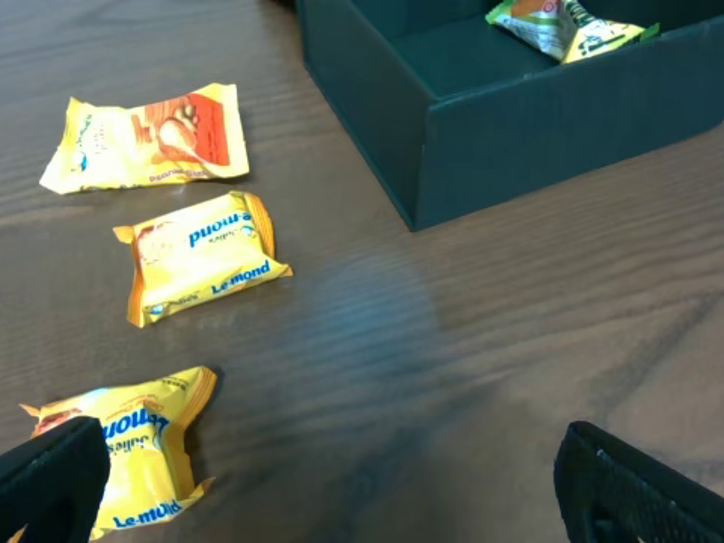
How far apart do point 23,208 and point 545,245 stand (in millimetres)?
303

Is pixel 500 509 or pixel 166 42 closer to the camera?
pixel 500 509

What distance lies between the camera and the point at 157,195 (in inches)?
11.29

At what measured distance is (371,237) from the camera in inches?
10.42

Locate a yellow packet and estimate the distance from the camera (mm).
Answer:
(136,438), 178 mm

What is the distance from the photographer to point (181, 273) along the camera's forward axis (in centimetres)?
22.8

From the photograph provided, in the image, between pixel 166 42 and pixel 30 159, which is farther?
pixel 166 42

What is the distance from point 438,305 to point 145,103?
25.9 cm

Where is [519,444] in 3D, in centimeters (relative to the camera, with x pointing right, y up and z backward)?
(6.3, -6.9, -20.0)

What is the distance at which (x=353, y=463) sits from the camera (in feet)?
0.64

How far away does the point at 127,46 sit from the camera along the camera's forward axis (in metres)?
0.39

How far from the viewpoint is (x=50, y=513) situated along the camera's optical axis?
0.08m

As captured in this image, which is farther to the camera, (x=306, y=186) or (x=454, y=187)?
(x=306, y=186)

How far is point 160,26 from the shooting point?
40.8 cm

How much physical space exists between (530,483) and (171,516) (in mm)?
136

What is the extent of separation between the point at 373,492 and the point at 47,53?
43.0 cm

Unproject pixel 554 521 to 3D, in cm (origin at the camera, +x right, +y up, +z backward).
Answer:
(7.0, -9.2, -18.4)

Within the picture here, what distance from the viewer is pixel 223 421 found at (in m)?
0.21
